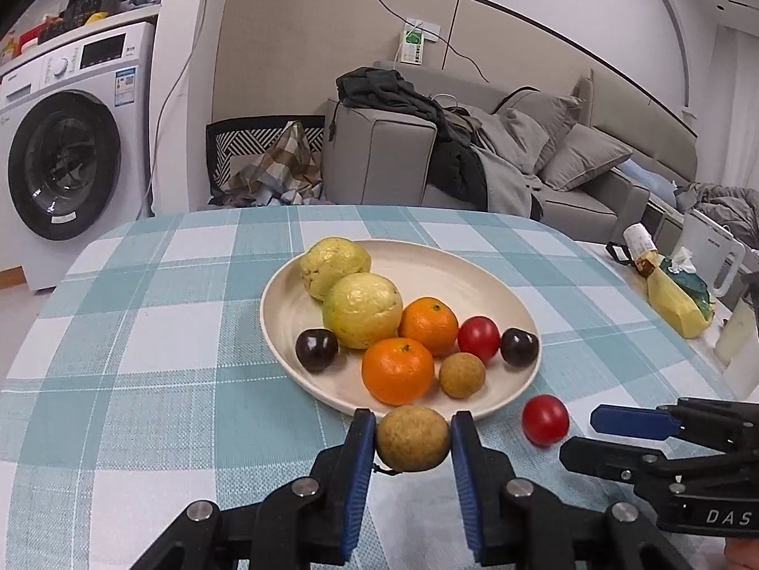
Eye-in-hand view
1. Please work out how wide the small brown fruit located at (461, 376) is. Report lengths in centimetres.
2.8 centimetres
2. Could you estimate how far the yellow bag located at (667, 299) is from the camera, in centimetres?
54.4 centimetres
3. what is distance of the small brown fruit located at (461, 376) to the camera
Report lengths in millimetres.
204 millimetres
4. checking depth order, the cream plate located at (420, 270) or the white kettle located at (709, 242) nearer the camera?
the cream plate
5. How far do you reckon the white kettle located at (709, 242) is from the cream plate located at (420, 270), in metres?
0.781 metres
